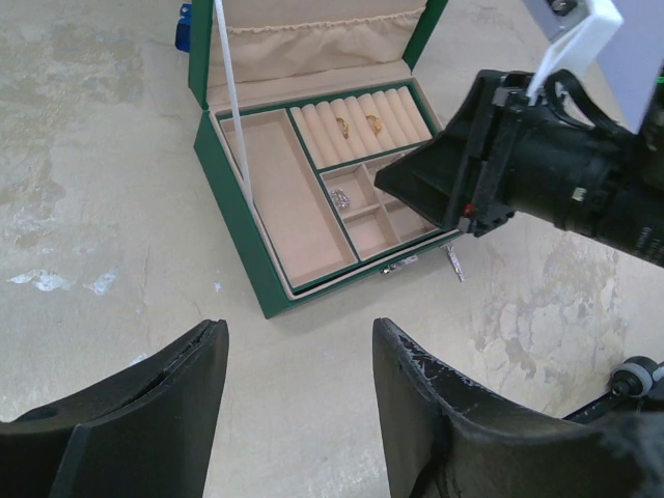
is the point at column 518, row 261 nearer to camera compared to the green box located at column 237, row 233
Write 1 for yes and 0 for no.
0
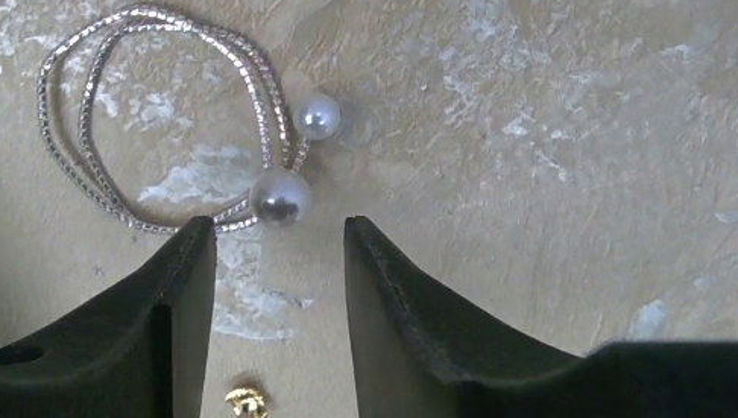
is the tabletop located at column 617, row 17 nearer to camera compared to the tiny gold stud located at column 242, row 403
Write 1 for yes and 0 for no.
1
